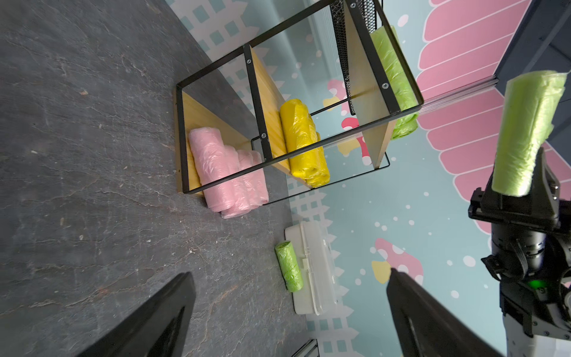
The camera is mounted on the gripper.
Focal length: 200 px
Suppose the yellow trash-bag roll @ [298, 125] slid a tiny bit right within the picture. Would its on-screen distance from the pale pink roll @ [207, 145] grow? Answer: yes
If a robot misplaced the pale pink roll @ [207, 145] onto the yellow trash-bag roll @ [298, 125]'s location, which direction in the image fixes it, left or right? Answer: left
